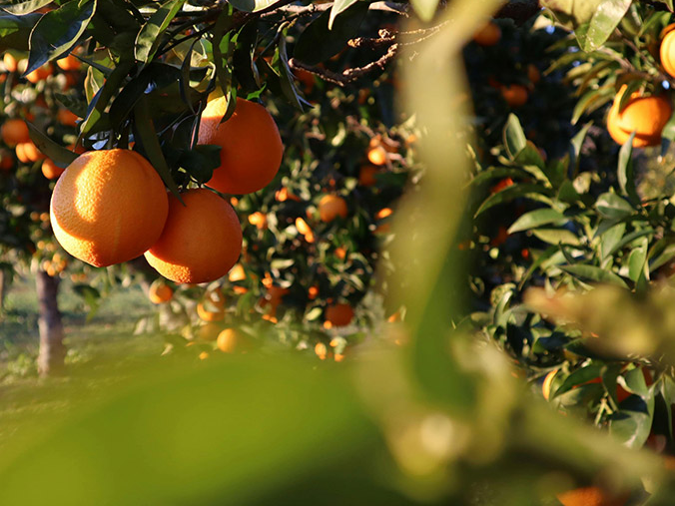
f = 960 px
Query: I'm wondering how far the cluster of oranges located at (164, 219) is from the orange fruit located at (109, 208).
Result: 51 millimeters.
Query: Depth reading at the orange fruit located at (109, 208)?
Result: 648 millimeters.
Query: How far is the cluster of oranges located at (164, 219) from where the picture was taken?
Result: 687 millimeters.
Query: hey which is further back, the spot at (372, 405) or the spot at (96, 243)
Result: The spot at (96, 243).
